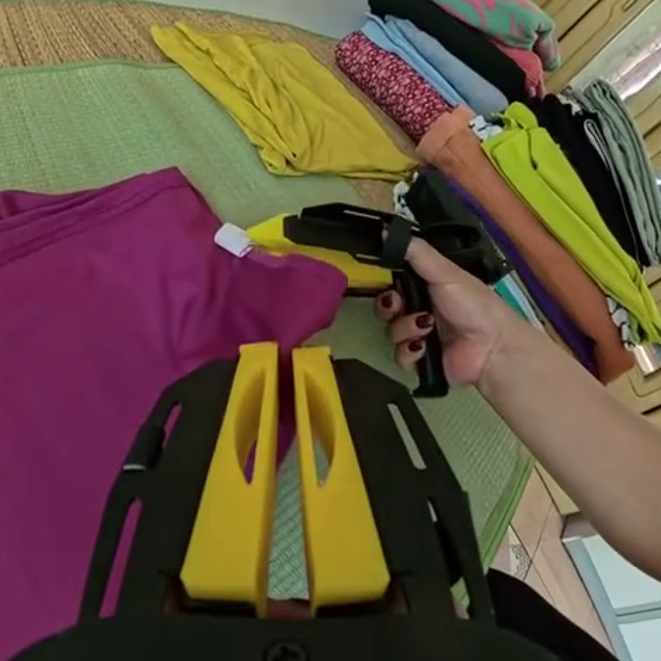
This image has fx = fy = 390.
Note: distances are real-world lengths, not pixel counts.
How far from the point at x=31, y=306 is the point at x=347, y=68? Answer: ~880 mm.
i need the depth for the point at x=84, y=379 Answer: ~233 mm.
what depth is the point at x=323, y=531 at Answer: ~68 mm.
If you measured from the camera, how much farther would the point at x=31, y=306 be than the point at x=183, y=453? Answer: ~152 mm.
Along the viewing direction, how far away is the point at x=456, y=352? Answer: ~278 mm.
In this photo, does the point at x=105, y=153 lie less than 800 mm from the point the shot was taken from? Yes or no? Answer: Yes.
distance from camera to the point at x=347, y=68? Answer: ~824 mm.
